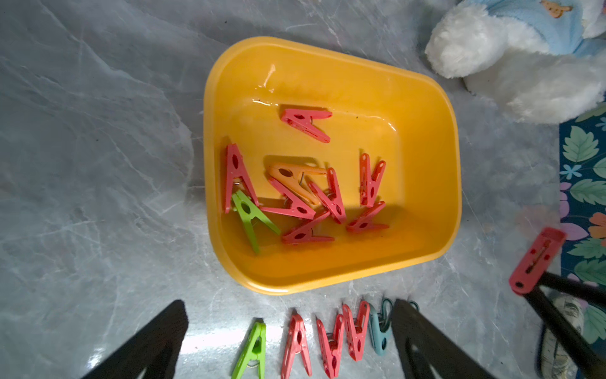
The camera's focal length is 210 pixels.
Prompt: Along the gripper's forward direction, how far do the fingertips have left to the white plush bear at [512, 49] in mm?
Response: 256

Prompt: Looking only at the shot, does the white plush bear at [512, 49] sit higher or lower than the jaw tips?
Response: higher

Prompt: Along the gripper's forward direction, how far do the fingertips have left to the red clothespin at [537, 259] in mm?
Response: 50

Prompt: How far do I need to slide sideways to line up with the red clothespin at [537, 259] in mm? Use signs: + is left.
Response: -172

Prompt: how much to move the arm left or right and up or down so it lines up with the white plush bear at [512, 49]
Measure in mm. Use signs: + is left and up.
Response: (-281, 116)

